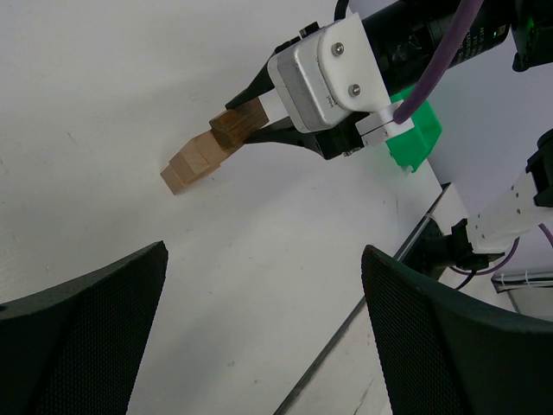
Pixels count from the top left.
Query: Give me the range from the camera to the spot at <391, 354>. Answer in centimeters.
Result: 10.8 centimetres
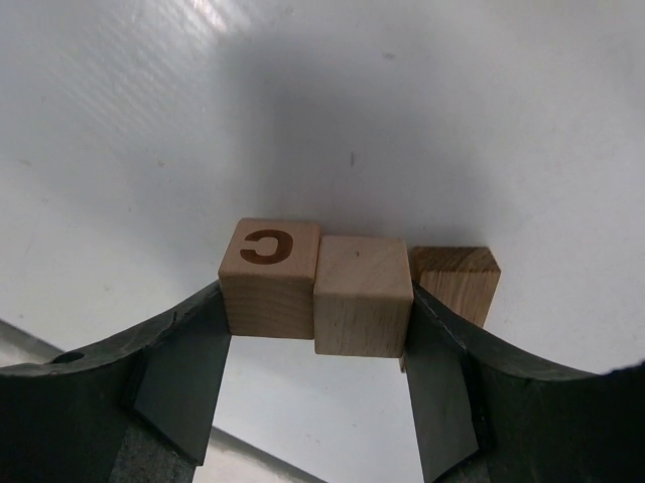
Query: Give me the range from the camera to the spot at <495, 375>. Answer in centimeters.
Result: 6.2 centimetres
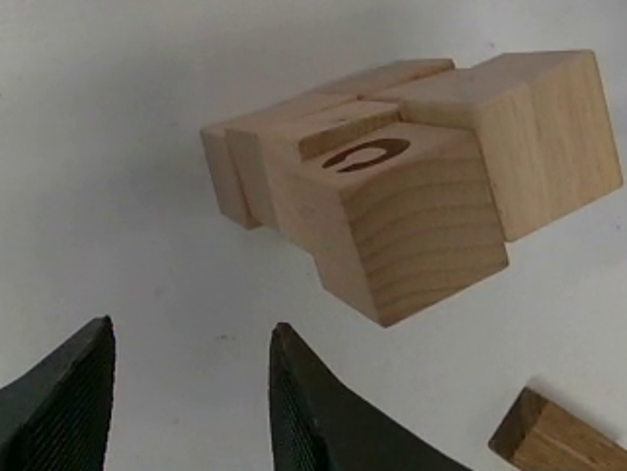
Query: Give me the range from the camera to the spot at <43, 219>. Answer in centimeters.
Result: 23.6 centimetres
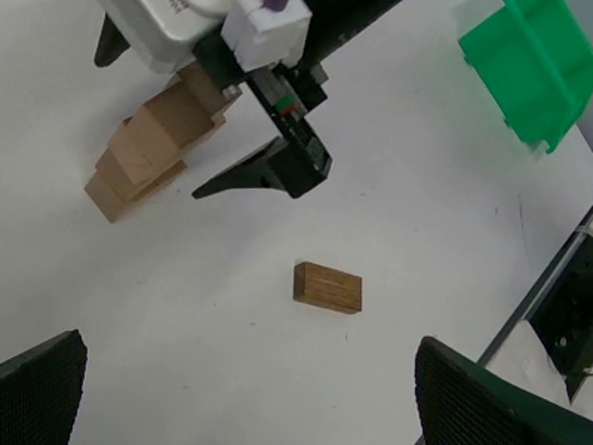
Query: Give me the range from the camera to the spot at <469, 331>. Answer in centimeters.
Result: 56.3 centimetres
